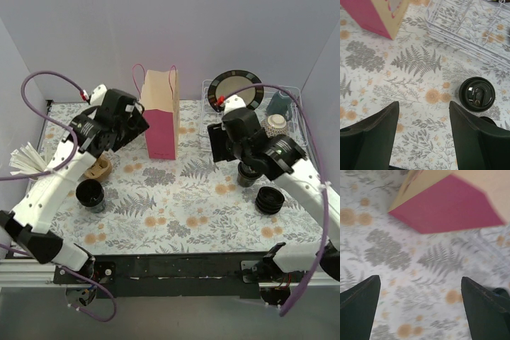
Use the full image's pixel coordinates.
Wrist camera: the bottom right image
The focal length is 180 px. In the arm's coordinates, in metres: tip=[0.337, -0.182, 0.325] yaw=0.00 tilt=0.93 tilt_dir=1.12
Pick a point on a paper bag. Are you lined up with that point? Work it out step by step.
Paper bag: pixel (461, 192)
Going straight down, the gripper lands at: (355, 259)
Error right in the picture ≈ 0.084 m
Error up in the picture ≈ 0.097 m
Picture right, in the arm's axes = (cos(yaw), sin(yaw)) = (cos(0.00), sin(0.00)) = (1.000, 0.000)
Picture up, in the arm's axes = (-sin(yaw), cos(yaw)) = (0.000, 1.000)
Move = error right · picture right + error up · picture up = 0.084 · (1.000, 0.000) + 0.097 · (0.000, 1.000) = (0.084, 0.097) m
Target = tip + move = (0.337, -0.182) + (0.084, 0.097) = (0.421, -0.085) m
Length of the move = √(0.084² + 0.097²) = 0.128 m
Lined up (within 0.02 m)? 0.128 ≥ 0.02, so no
